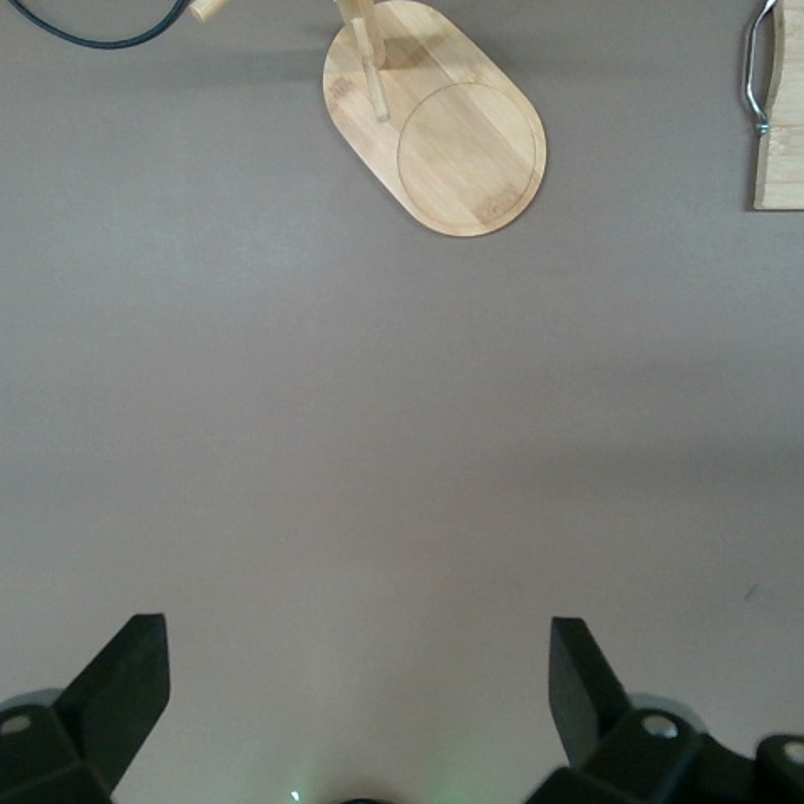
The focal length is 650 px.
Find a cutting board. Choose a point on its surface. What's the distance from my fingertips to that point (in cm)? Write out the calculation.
Where the fingertips would meet: pixel (358, 654), depth ≈ 16.4 cm
Cutting board: pixel (458, 151), depth ≈ 56.4 cm
Forward = object depth − fingertip depth = 56.4 − 16.4 = 40.0 cm
Right of the fingertips ≈ 6.2 cm
Down from the fingertips ≈ -28.7 cm
Straight-line distance = √(forward² + right² + down²) = √(40.0² + 6.2² + (-28.7)²) = 49.6 cm
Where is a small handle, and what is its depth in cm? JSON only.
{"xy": [764, 116], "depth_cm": 54.1}
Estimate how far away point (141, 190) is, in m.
0.595
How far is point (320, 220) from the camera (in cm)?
59.1
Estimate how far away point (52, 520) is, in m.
0.660
